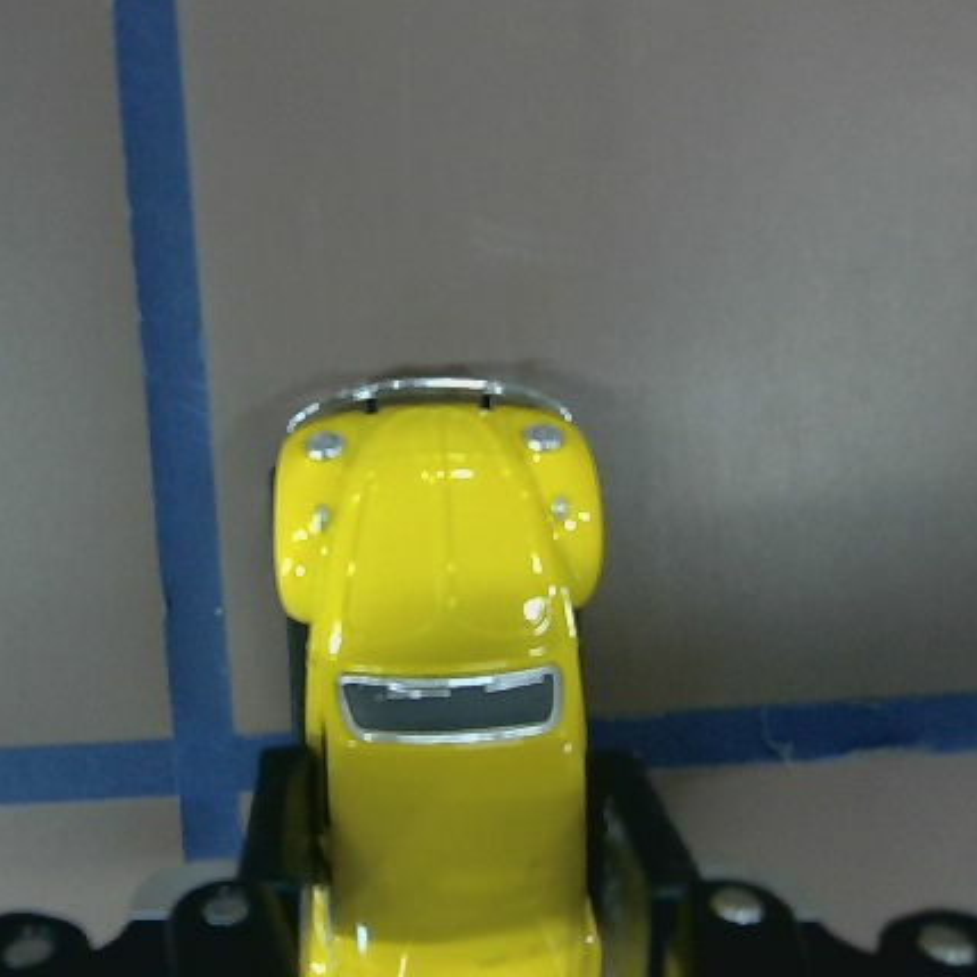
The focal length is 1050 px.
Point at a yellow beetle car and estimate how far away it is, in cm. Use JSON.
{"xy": [440, 634], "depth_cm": 14.1}
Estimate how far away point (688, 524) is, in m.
0.173
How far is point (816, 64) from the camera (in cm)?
16.4
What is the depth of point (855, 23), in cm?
16.4
